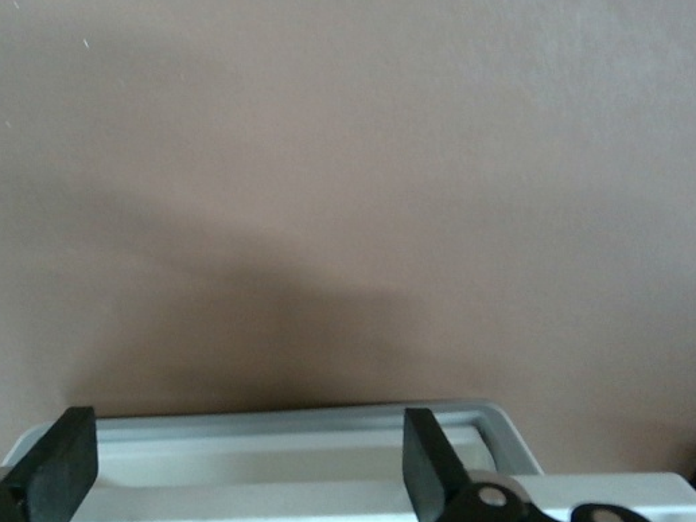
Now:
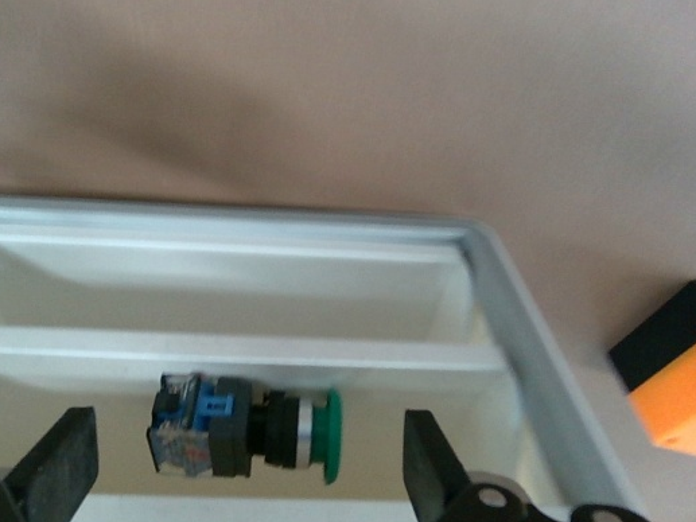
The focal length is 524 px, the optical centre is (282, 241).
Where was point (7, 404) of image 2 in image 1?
out of view
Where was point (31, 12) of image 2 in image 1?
[110, 280]
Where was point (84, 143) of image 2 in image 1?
[148, 370]
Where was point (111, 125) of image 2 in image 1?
[169, 354]
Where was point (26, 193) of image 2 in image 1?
[100, 415]
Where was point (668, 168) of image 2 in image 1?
[646, 337]
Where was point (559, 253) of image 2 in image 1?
[575, 422]
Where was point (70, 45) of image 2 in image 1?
[138, 299]
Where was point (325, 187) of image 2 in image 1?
[349, 386]
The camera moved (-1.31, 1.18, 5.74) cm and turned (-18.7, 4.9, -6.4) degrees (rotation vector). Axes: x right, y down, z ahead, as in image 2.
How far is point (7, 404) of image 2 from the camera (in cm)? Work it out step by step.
Same point in image 1: out of view, so can't triangulate
Depth by eye ~ 22.2 cm
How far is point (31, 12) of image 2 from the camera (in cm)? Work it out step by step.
Same point in image 1: (110, 280)
Lens distortion: small
Without the rotation = (110, 280) rotated by (18.7, -4.9, 6.4) degrees = (58, 81)
Parallax in y = 81 - 12 = 69 px
Pixels from centre = 81 - 241 = -160 px
Depth = (focal length * move down - pixels from centre * move ahead) / parallax = (524 * 1.18 - (-160) * 5.74) / 69 = (618.32 - (-918.4)) / 69 = 1536.72 / 69 = 22.3 cm
